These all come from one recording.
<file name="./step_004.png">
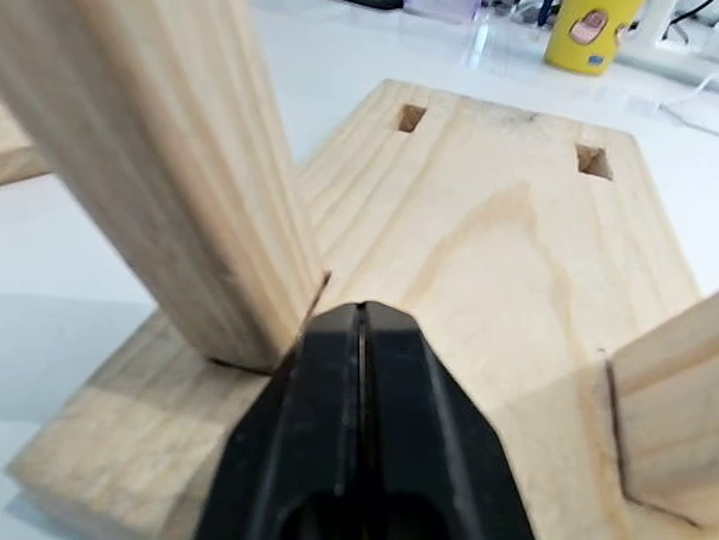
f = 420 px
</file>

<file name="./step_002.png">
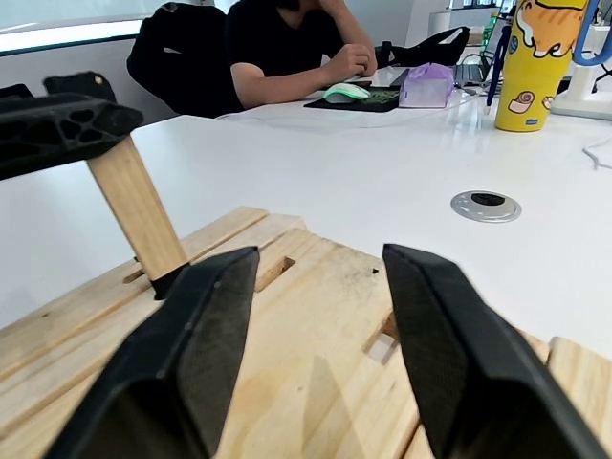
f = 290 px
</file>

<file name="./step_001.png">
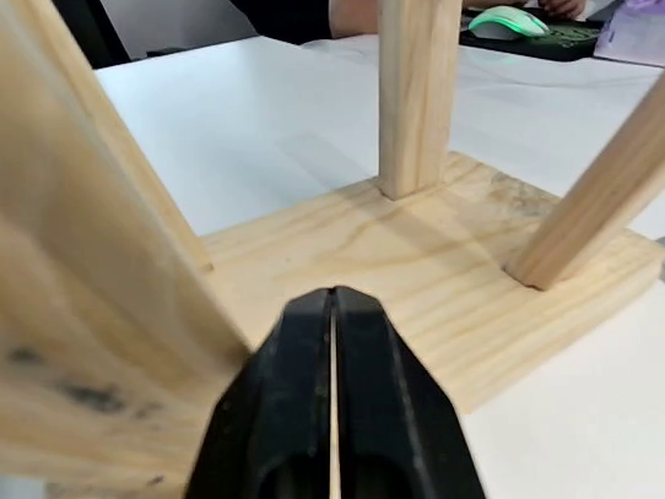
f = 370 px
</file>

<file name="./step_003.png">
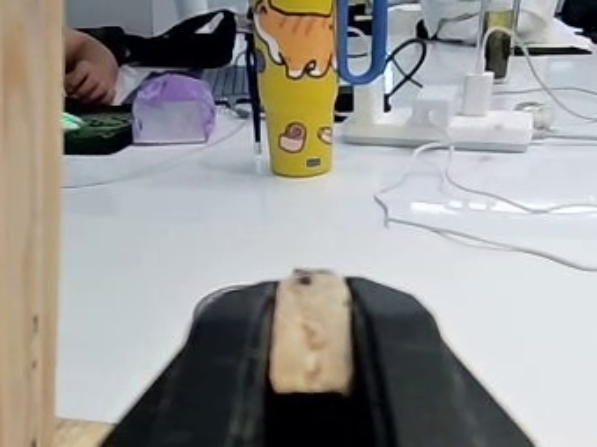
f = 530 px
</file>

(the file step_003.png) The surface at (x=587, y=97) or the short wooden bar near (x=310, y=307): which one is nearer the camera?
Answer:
short wooden bar near (x=310, y=307)
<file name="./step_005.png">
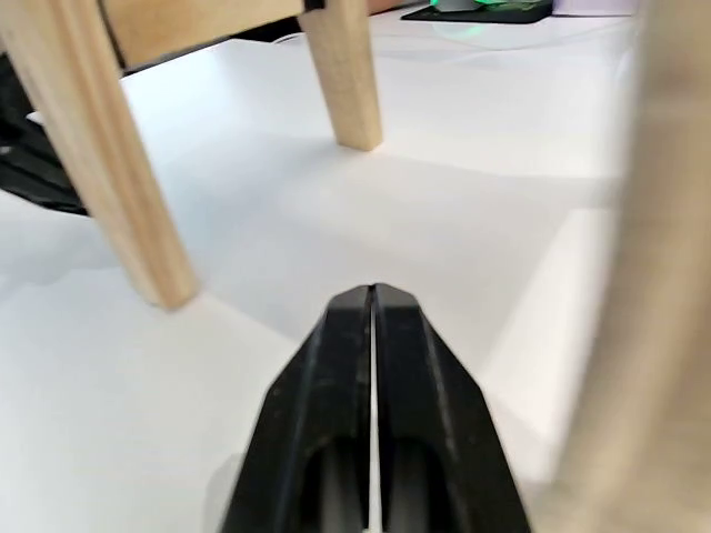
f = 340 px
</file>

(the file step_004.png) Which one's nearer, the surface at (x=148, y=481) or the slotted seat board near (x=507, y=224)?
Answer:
surface at (x=148, y=481)
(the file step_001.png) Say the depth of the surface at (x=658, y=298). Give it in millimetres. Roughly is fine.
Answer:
174
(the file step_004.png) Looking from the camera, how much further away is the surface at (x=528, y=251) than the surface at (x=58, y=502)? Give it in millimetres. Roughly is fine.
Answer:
64
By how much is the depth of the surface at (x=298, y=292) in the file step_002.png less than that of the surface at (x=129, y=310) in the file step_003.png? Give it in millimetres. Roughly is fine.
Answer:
131
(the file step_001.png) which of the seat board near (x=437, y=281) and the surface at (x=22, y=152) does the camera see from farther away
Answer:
seat board near (x=437, y=281)
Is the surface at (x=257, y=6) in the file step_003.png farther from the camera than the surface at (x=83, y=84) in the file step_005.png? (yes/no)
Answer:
yes
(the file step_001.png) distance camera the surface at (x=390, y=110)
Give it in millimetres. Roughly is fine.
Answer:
209
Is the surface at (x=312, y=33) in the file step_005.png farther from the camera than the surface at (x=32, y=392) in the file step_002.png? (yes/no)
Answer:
yes
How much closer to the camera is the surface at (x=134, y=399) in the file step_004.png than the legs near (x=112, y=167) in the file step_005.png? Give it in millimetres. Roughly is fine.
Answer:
36
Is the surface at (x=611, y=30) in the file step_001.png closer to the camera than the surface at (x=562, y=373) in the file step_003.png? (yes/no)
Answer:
no
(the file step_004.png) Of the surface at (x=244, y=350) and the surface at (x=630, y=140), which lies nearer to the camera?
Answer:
surface at (x=244, y=350)
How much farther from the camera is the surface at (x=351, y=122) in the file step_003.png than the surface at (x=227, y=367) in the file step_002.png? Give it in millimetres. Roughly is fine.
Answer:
536
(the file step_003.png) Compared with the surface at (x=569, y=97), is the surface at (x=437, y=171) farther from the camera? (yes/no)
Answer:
no
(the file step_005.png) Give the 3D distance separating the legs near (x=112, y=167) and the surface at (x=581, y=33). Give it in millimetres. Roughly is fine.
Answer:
494
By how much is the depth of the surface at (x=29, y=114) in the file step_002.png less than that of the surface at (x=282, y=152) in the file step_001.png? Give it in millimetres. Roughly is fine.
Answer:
217
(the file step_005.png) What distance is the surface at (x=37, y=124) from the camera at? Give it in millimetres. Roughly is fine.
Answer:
154
